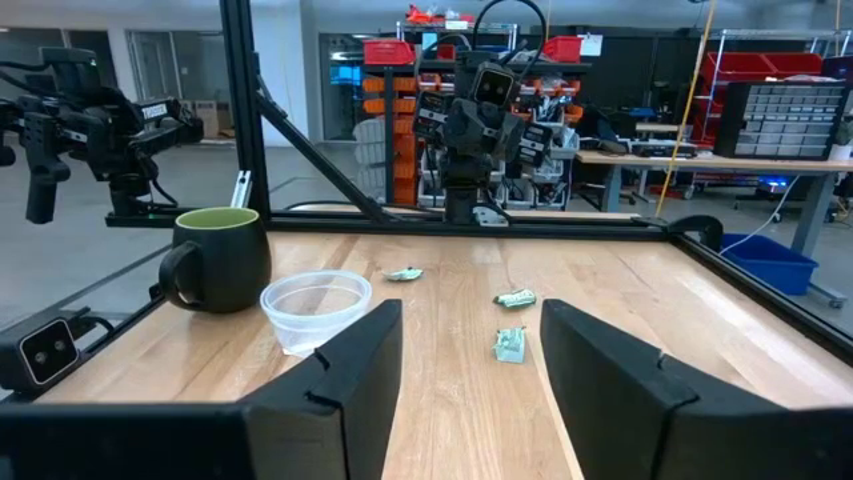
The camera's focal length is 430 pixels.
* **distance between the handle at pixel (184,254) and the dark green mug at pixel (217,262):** 33 mm.
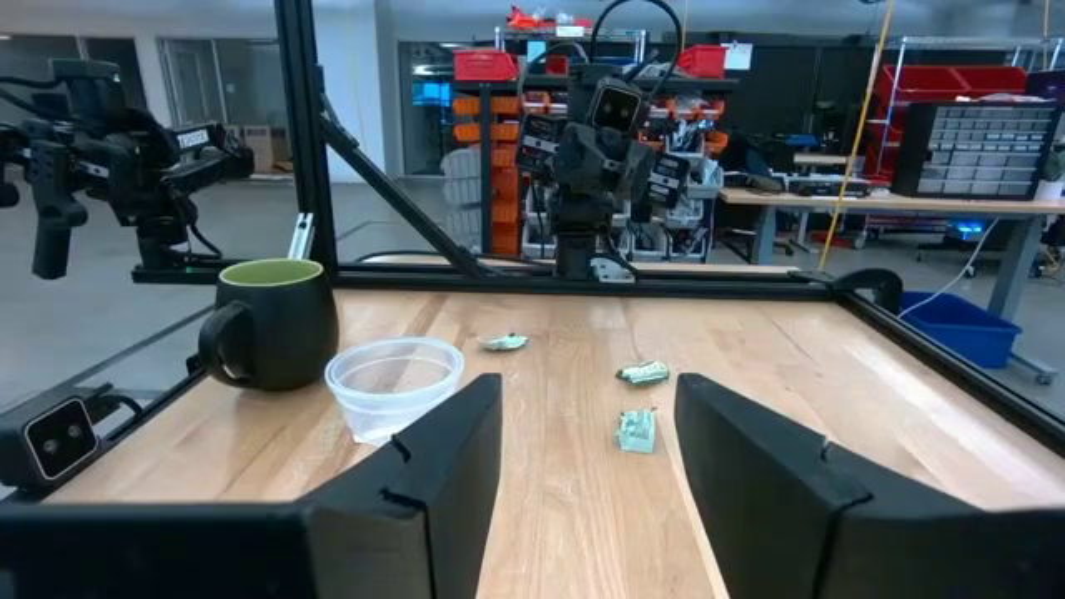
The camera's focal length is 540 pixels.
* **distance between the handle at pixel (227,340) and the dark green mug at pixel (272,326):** 34 mm.
